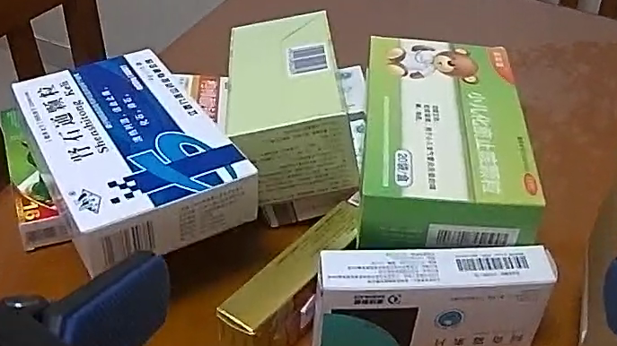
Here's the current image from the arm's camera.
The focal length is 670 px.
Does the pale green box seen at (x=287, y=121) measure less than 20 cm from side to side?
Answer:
yes
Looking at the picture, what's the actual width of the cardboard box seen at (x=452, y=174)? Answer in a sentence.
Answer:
I'd put it at 8.9 cm.
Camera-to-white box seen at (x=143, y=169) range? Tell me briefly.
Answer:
31.7 cm.
